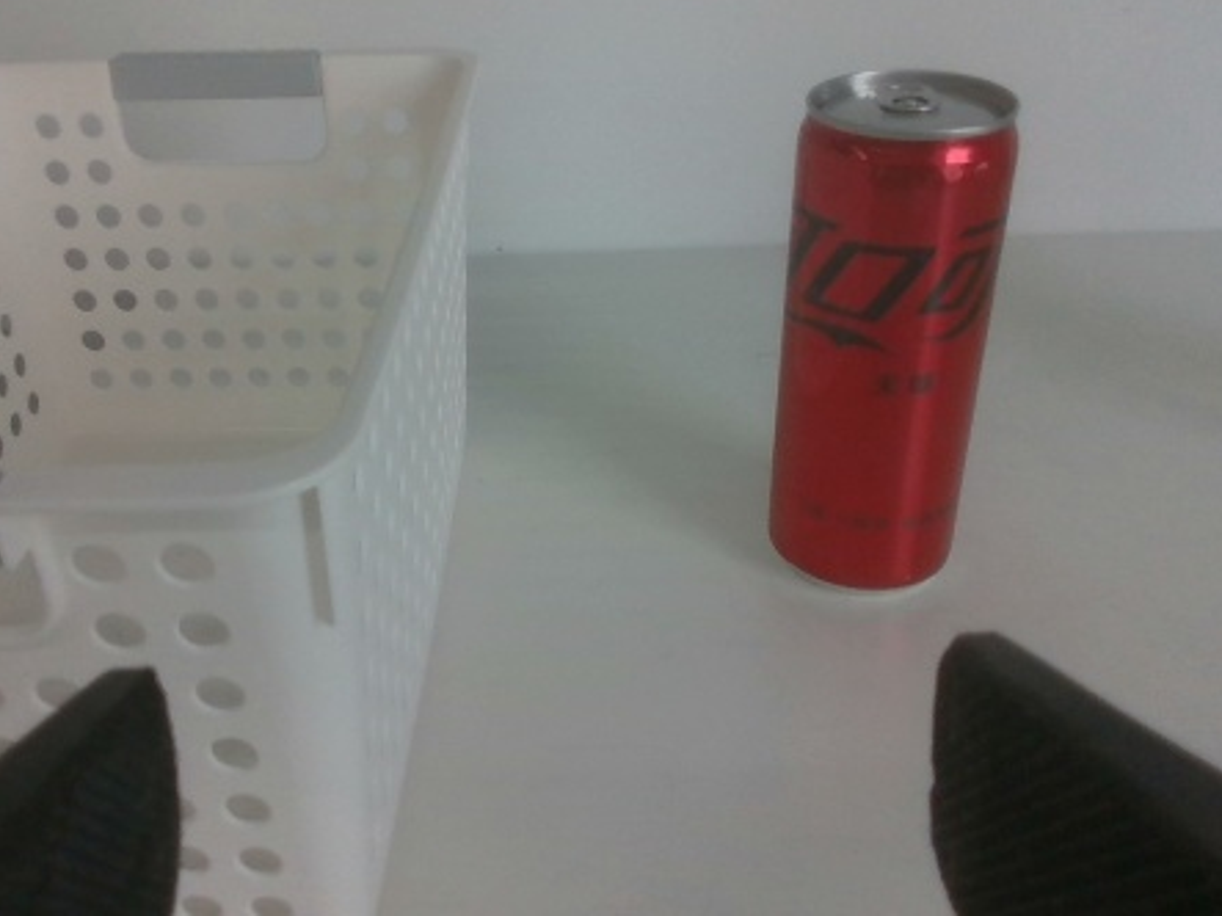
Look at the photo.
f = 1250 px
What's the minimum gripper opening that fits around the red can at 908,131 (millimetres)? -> 52
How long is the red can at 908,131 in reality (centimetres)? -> 15.0
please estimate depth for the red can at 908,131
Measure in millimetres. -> 296
